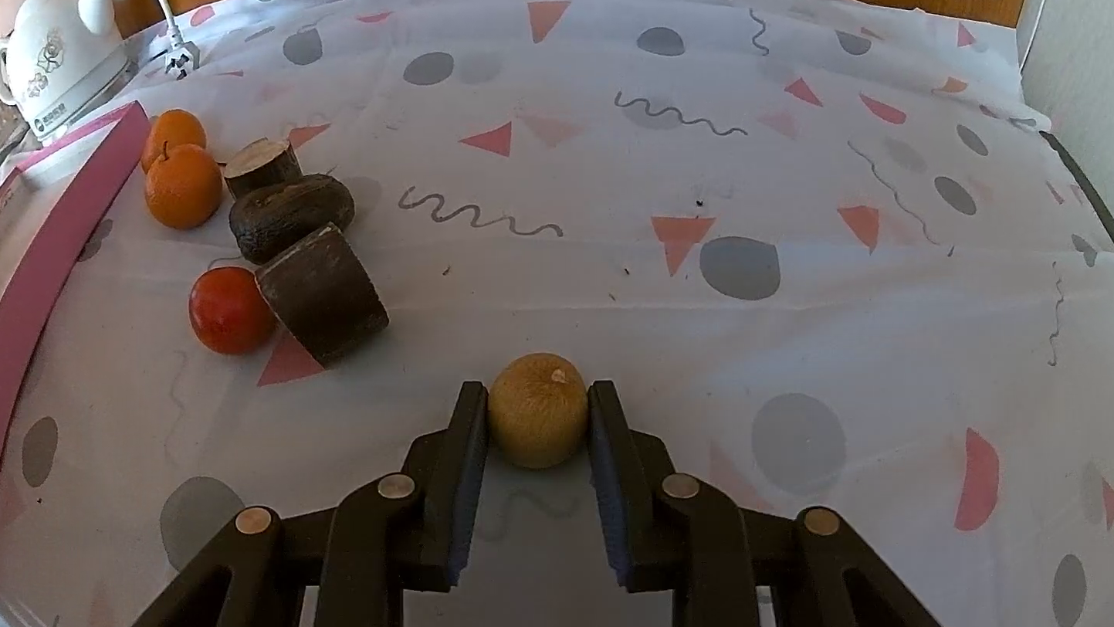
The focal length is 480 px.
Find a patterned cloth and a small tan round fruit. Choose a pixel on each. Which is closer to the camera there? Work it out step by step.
Patterned cloth: at (793, 213), depth: about 17.1 cm
Small tan round fruit: at (536, 405), depth: about 10.7 cm
Depths: 10.7 < 17.1
Closer: small tan round fruit
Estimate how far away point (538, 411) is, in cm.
10.7
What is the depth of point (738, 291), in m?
0.147
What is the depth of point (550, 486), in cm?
10.9
